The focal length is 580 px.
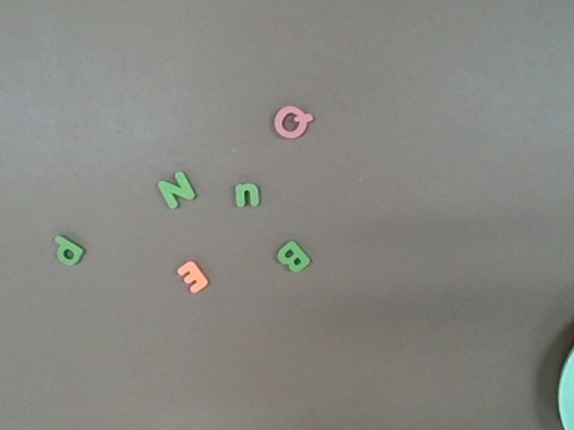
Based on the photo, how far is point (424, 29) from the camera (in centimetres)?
61.0

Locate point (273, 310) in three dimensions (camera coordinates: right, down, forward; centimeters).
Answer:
(-1.5, 10.5, 62.9)

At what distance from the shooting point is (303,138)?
24.15 inches

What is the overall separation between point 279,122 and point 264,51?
0.073m

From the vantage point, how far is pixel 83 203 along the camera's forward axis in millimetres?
608

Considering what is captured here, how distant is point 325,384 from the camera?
2.100ft

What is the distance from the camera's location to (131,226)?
0.613 metres

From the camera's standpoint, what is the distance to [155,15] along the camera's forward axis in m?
0.594

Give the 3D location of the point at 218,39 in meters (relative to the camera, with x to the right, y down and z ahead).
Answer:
(-0.071, -0.178, 0.600)

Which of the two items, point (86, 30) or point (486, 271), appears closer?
point (86, 30)

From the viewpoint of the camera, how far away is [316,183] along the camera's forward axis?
24.36 inches

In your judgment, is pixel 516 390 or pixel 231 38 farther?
pixel 516 390

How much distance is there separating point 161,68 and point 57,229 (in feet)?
0.666

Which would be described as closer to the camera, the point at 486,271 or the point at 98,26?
the point at 98,26

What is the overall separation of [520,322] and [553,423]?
126mm

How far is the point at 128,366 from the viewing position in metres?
0.627

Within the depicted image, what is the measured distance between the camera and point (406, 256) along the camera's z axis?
631 mm

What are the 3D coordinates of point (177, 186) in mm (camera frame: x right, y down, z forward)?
(-115, -29, 608)

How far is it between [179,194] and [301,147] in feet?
0.451

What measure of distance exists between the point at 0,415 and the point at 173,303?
0.783 feet

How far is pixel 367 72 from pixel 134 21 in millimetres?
244
